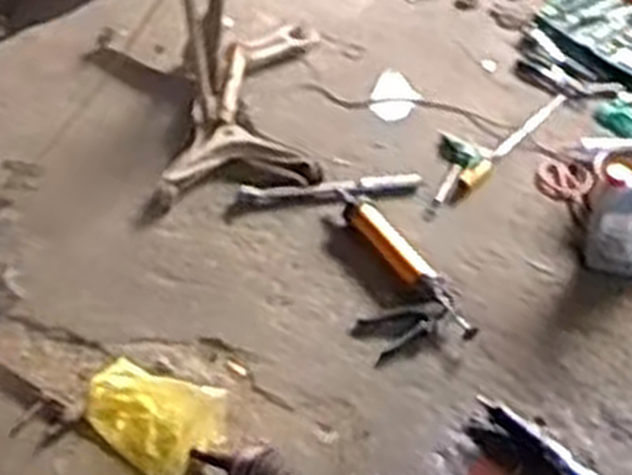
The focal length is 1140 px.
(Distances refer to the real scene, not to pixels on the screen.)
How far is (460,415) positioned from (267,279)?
1.556 ft

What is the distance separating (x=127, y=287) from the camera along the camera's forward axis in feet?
7.195

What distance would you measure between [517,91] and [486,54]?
0.505 feet

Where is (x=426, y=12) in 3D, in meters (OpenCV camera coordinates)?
(0.280, -0.566, 2.898)

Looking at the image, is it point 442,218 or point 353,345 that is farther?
point 442,218

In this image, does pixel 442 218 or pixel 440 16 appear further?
pixel 440 16

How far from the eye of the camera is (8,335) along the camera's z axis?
207.4 centimetres

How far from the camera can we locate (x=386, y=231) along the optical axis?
232.7 cm

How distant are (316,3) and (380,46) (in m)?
0.205

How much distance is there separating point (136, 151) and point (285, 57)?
0.504 metres

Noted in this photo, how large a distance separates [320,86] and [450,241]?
1.893 feet

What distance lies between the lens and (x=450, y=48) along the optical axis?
9.211 feet

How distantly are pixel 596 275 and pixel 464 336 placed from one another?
32.6 cm

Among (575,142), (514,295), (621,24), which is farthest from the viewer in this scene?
(621,24)

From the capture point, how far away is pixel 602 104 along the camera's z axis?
2.661 metres

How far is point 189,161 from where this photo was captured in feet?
7.975

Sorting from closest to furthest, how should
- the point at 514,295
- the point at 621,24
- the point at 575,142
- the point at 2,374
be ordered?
the point at 2,374 < the point at 514,295 < the point at 575,142 < the point at 621,24

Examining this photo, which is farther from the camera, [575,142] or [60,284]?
[575,142]

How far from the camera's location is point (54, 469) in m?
1.883

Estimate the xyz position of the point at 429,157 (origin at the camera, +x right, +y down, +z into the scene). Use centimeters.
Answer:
(24.9, -17.5, 249.8)

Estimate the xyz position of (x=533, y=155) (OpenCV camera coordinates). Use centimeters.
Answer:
(47.8, -17.9, 250.4)

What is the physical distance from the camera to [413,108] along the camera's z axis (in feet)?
8.632

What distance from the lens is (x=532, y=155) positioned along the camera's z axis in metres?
2.504
